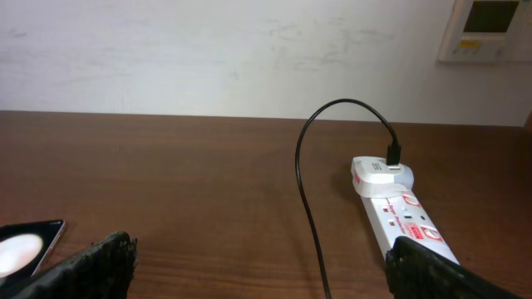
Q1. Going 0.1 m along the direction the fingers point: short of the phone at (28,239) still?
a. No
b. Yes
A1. b

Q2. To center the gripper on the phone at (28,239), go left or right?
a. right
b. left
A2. b

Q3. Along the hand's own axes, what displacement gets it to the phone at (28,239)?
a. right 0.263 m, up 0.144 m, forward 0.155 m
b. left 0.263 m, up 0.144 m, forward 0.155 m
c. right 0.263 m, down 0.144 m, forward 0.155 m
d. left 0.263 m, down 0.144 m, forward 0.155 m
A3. d

